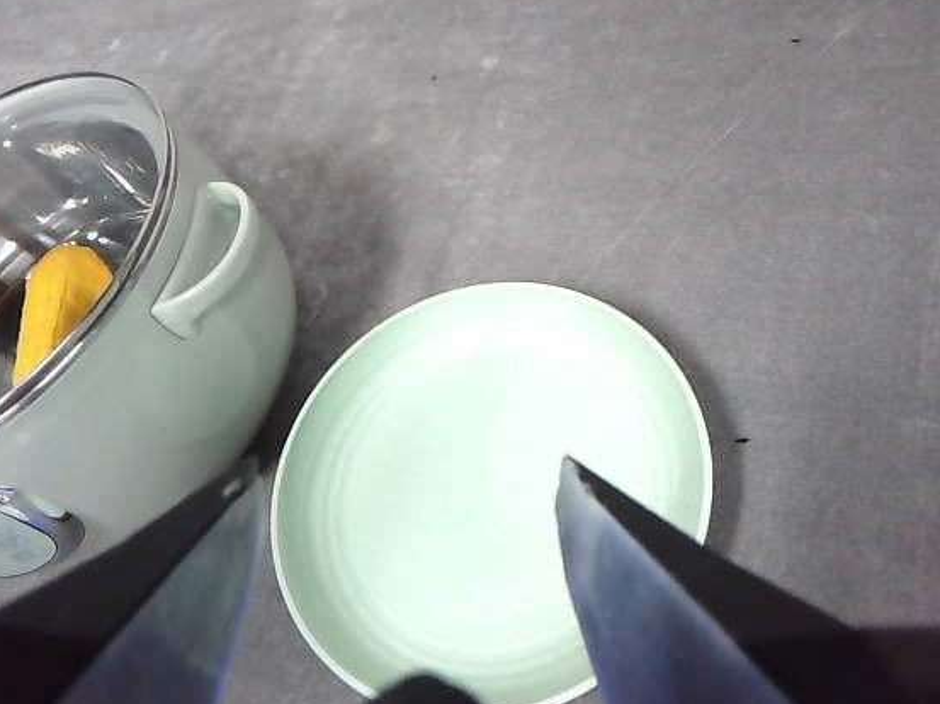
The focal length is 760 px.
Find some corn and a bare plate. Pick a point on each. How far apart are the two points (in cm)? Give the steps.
Corn: pixel (60, 308), depth: about 40.6 cm
Bare plate: pixel (493, 492), depth: about 35.0 cm
Offset across the image: about 23.9 cm
Depth offset = 40.6 - 35.0 = 5.6 cm
Distance = sqrt(offset across the image^2 + depth offset^2) = sqrt(23.9^2 + 5.6^2) = 24.5 cm
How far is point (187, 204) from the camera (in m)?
0.344
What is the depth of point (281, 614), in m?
0.363
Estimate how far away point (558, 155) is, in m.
0.448
